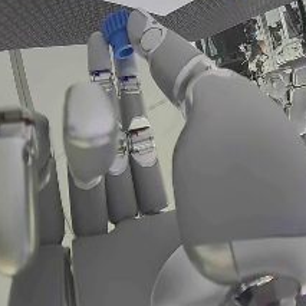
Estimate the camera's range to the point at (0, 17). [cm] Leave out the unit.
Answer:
12.2
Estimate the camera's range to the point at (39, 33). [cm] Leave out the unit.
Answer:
18.4
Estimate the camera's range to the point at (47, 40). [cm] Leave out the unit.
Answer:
21.1
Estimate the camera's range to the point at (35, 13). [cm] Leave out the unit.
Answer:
14.2
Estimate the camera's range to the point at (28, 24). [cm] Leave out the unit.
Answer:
15.4
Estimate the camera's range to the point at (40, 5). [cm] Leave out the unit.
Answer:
13.5
